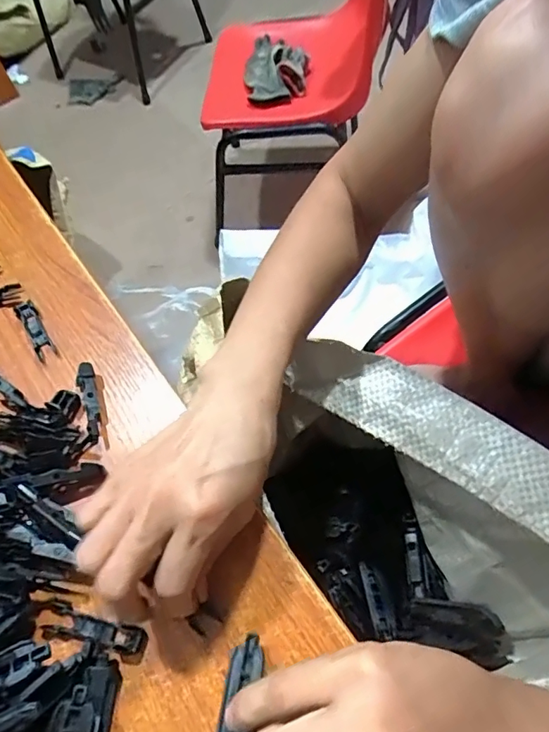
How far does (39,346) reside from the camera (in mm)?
357

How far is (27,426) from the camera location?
0.313 m

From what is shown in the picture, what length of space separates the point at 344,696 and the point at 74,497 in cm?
19.6

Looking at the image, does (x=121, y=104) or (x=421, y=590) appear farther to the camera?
(x=121, y=104)

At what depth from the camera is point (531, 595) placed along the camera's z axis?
37.8cm

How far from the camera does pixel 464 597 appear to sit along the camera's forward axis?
39.8 cm

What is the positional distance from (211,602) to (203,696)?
4.3cm

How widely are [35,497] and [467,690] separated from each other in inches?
9.36

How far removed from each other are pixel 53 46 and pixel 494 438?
2166mm

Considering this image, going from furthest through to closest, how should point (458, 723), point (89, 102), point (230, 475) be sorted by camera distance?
point (89, 102)
point (230, 475)
point (458, 723)

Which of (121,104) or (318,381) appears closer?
(318,381)

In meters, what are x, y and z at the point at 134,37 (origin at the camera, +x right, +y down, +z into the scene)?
(-0.468, -1.094, 1.649)

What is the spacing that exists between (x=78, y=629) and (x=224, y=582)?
0.270 feet

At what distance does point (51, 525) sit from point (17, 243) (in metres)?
0.253

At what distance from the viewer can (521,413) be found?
1.530 ft

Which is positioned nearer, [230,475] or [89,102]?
[230,475]

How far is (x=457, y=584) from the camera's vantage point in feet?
1.306

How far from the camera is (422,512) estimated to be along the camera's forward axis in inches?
15.89

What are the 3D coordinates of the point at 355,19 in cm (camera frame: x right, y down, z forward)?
(17.1, -73.4, 104.8)

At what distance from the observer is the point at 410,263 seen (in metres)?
1.018

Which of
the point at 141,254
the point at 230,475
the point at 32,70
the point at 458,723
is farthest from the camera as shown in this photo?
the point at 32,70

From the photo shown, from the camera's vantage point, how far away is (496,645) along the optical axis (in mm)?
405

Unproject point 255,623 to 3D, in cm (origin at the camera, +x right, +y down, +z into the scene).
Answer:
(-1.0, 13.6, 26.2)
